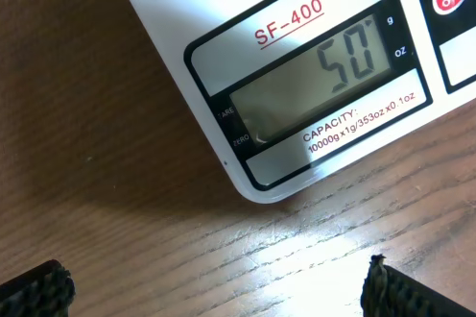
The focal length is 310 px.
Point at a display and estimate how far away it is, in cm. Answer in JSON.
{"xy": [323, 76], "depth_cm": 10.2}
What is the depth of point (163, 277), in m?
0.14
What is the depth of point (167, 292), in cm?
13.9
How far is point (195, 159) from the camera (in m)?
0.13
